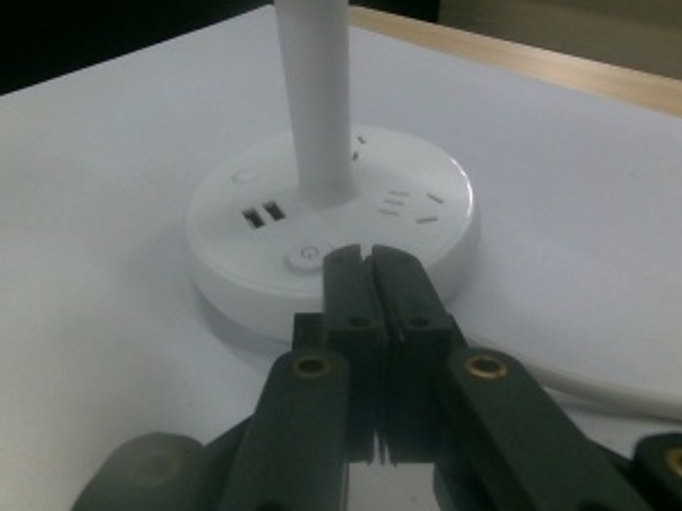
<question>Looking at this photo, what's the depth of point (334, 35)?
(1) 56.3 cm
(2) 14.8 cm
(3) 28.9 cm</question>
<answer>2</answer>
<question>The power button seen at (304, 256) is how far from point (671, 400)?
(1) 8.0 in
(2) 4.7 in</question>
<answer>2</answer>
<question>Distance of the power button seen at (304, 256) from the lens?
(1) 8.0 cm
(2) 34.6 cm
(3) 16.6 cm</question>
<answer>3</answer>
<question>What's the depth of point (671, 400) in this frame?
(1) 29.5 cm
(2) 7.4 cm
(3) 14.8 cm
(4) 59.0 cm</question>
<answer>3</answer>
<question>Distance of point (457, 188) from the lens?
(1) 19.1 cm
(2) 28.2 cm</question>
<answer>1</answer>
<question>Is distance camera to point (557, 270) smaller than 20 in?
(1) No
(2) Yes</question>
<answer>2</answer>
